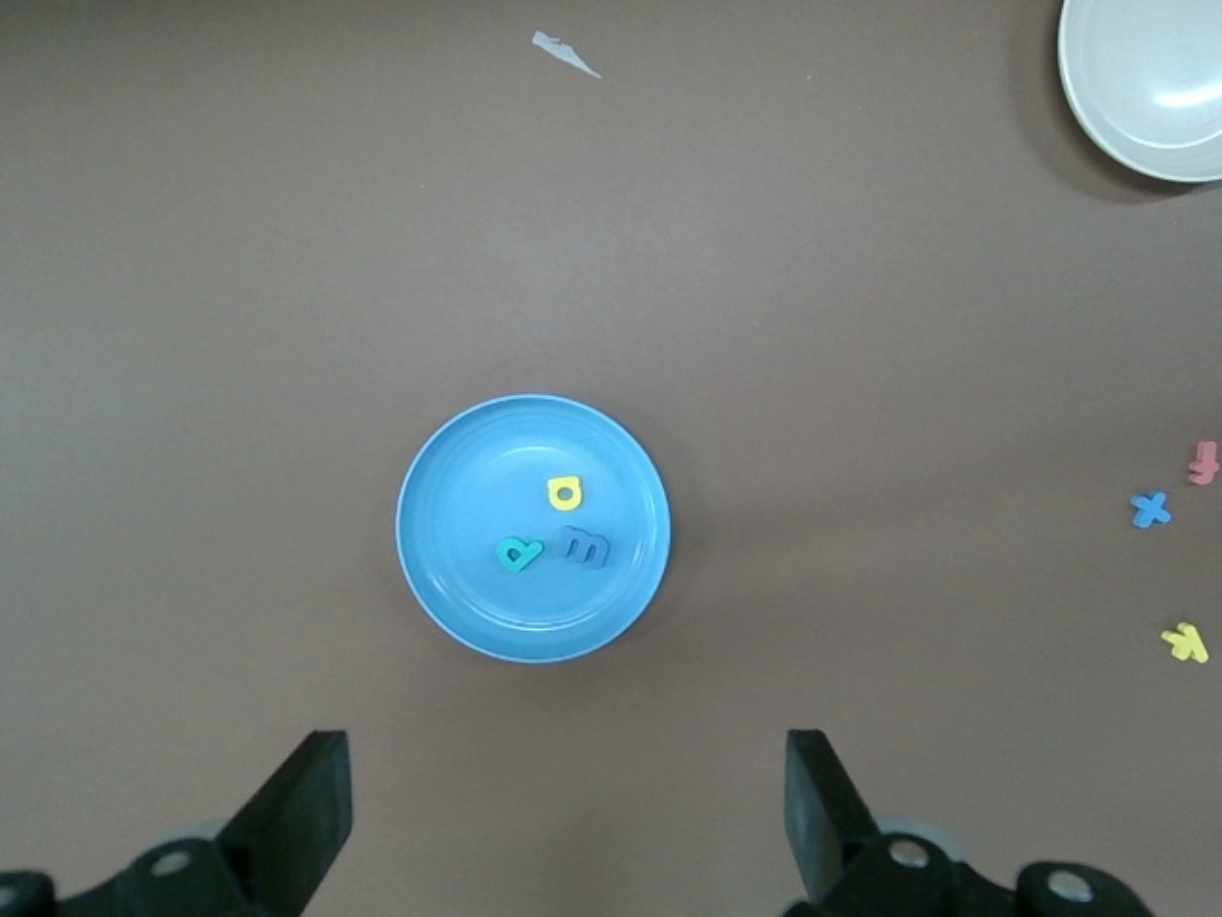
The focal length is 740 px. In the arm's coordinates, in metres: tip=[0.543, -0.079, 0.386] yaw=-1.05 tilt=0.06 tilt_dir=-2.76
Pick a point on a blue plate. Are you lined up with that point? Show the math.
Blue plate: at (531, 562)
Going straight down, the gripper lands at: (607, 474)
Offset right in the image ≈ -0.058 m
Offset up in the image ≈ -0.066 m
Image right, in the arm's axes = (cos(yaw), sin(yaw)) = (cos(-1.05), sin(-1.05)) = (0.498, -0.867)
Image up, in the arm's axes = (-sin(yaw), cos(yaw)) = (0.867, 0.498)
Move = offset right × image right + offset up × image up = -0.058 × (0.498, -0.867) + (-0.066) × (0.867, 0.498) = (-0.086, 0.017) m
Goal = tip + move = (0.543, -0.079) + (-0.086, 0.017) = (0.457, -0.062) m
Length of the move = √((-0.086)² + 0.017²) = 0.088 m
Lined up (within 0.02 m)? 0.088 ≥ 0.02, so no
